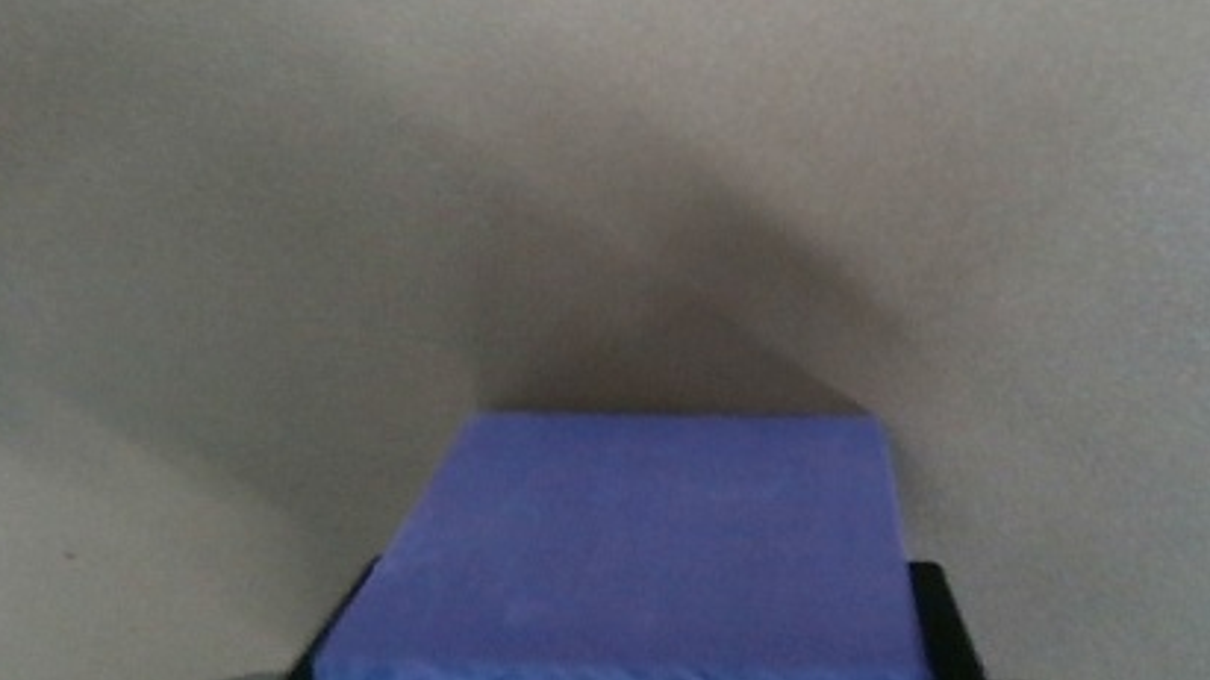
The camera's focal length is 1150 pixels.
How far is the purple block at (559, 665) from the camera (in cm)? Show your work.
Actual size ≈ 6.1 cm
Opposite edges: (319, 665), (922, 665)
Size in the image = 922 − 319 = 603 px
Distance from the camera = focal length × actual size ÷ size in the image = 1150 × 6.1 ÷ 603 = 11.6 cm
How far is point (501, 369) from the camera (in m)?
0.17
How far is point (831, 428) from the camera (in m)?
0.17
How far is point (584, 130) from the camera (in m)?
0.16
